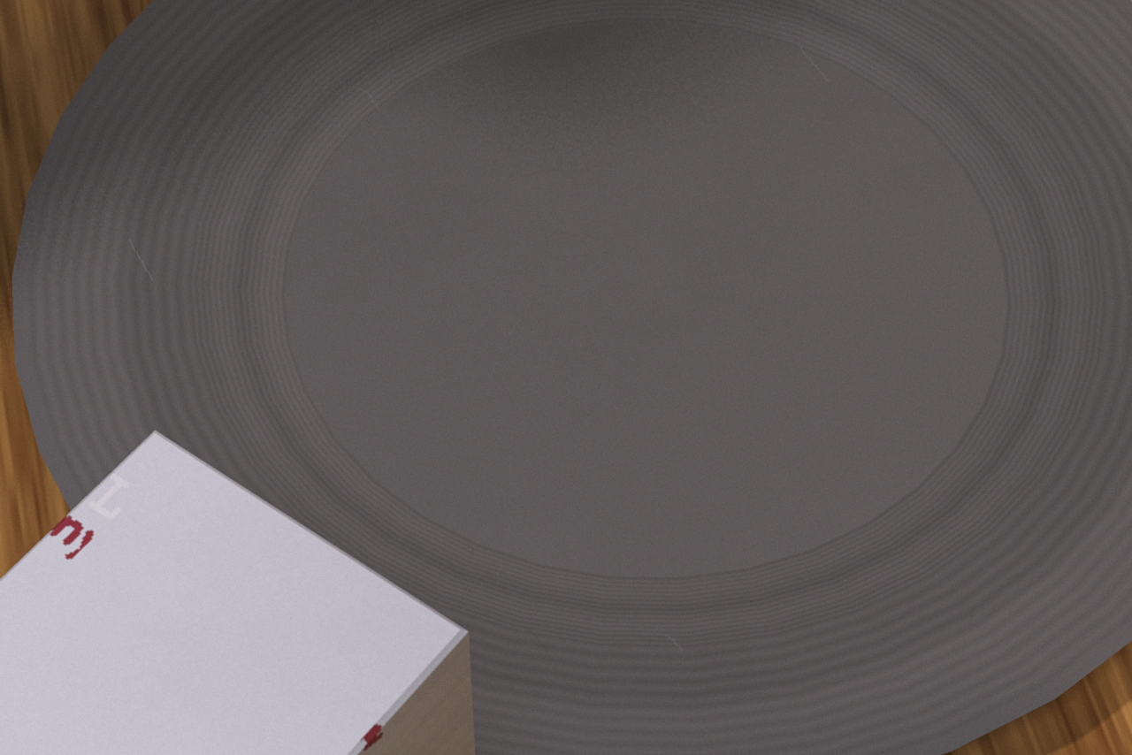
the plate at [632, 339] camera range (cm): 56.7
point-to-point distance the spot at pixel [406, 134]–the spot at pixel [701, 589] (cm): 13.5
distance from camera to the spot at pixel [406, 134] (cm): 60.2
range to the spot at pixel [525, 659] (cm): 51.2
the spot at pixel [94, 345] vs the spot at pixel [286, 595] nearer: spot at pixel [286, 595]
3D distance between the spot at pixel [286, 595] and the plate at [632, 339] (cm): 19.6
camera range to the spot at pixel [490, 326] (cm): 56.9
